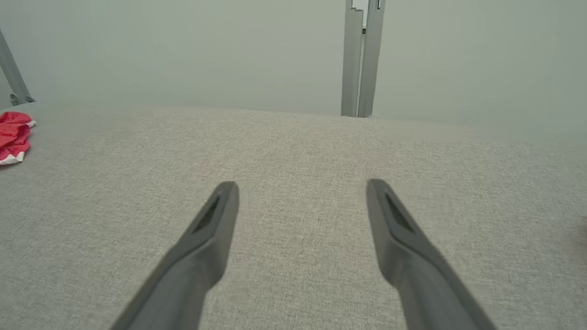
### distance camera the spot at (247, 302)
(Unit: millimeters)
210 millimeters.

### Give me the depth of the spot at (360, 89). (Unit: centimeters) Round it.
74 centimeters.

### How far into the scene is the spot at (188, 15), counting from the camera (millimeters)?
728 millimeters.

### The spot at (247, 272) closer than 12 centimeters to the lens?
No.

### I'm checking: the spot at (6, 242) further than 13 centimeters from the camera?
Yes.

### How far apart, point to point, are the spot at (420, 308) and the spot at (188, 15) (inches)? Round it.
32 inches.

